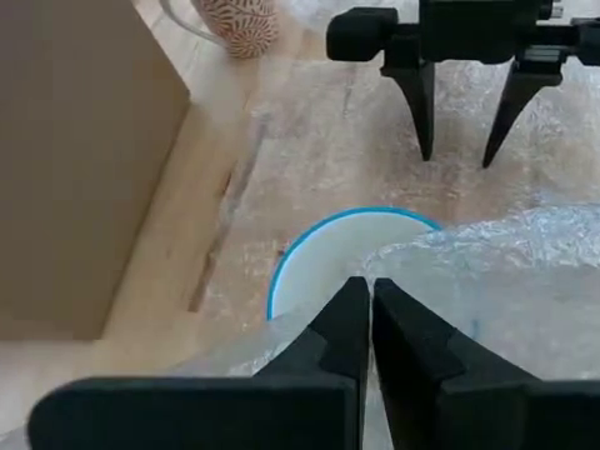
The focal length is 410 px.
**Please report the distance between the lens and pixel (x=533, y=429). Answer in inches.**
Roughly 1.3 inches

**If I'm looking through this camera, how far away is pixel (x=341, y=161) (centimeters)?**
Roughly 33.6 centimeters

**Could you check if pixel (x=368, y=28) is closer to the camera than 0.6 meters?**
Yes

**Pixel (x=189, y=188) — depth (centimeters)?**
Roughly 36.6 centimeters

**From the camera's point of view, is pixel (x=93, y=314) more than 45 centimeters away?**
No

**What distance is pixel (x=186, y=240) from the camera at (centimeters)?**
Roughly 33.7 centimeters

